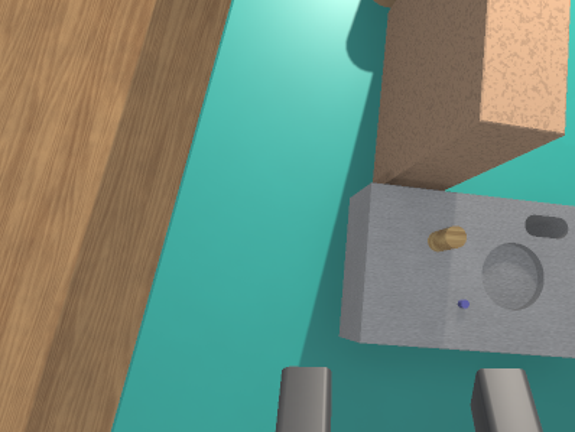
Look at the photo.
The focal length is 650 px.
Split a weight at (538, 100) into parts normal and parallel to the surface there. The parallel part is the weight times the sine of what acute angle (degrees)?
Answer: About 0 degrees
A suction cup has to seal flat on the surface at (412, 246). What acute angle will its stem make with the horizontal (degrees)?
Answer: About 90 degrees
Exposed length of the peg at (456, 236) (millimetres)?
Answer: About 34 millimetres
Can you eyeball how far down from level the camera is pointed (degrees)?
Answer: About 80 degrees
